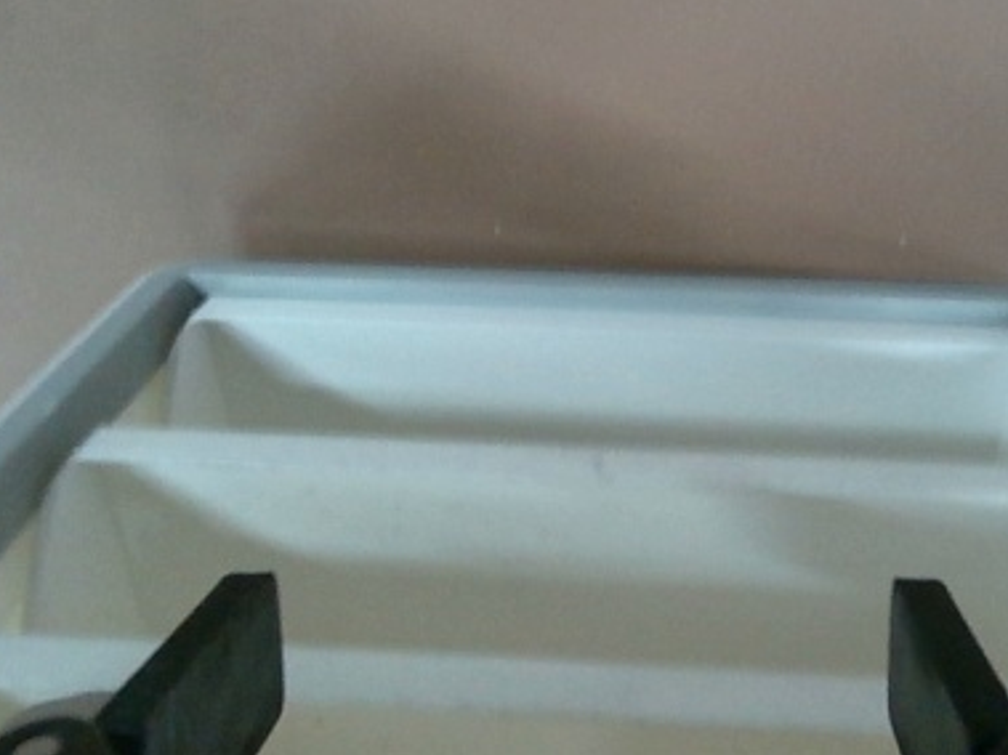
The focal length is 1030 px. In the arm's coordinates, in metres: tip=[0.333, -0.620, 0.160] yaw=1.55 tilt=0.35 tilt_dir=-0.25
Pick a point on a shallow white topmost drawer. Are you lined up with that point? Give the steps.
Shallow white topmost drawer: pixel (594, 671)
Spot straight below the gripper: (660, 223)
Gap right in the picture ~ -0.001 m
Gap up in the picture ~ -0.027 m
Picture right, in the arm's axes = (cos(yaw), sin(yaw)) = (cos(1.55), sin(1.55)) = (0.021, 1.000)
Picture up, in the arm's axes = (-sin(yaw), cos(yaw)) = (-1.000, 0.021)
Move = gap right * picture right + gap up * picture up = -0.001 * (0.021, 1.000) + (-0.027) * (-1.000, 0.021) = (0.027, -0.002) m
Target = tip + move = (0.333, -0.620) + (0.027, -0.002) = (0.360, -0.622) m
Distance to move = sqrt(0.027**2 + (-0.002)**2) = 0.027 m
Lined up (within 0.02 m)? 0.027 >= 0.02, so no
